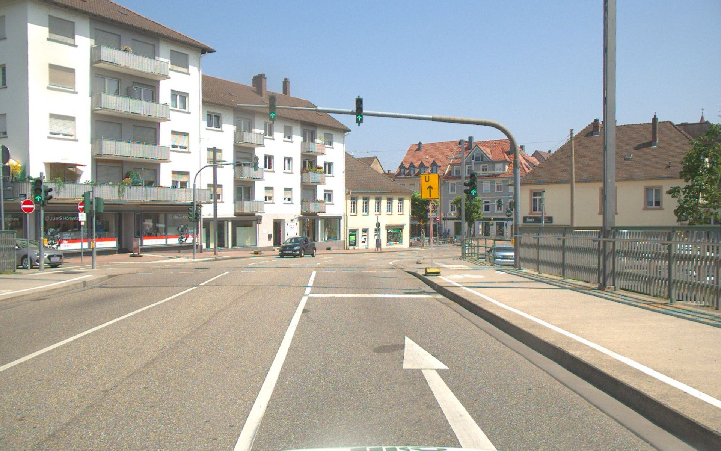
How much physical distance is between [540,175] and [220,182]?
1155 inches

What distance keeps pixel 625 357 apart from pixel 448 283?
879 centimetres

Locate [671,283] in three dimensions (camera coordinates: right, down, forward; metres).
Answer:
(5.36, 1.03, 10.64)

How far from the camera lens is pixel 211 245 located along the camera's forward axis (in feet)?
168

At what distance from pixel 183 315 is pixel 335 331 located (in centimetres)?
321

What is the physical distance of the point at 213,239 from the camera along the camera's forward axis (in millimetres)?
51194

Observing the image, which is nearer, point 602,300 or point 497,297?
point 602,300

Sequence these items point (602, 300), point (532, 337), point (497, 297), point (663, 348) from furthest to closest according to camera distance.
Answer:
1. point (497, 297)
2. point (602, 300)
3. point (532, 337)
4. point (663, 348)

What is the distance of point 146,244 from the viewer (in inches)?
1679

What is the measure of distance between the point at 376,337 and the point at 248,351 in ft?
6.11

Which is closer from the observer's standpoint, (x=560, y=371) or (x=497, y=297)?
(x=560, y=371)

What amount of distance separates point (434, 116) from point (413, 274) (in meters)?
5.67

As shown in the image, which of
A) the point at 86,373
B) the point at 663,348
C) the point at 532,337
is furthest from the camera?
the point at 532,337

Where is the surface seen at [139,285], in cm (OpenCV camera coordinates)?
(-633, 170, 1687)

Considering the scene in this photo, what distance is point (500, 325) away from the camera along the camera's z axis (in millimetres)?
9688

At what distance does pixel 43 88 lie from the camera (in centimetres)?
3651

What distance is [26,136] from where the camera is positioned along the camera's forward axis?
36.0 meters

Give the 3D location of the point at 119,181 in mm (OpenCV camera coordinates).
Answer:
(-16784, -2620, 41208)

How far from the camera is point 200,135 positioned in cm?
4706

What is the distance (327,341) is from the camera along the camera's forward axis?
26.7ft

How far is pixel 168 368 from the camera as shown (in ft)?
21.4

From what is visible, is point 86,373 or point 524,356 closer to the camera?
point 86,373

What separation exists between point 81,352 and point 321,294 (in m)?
7.04
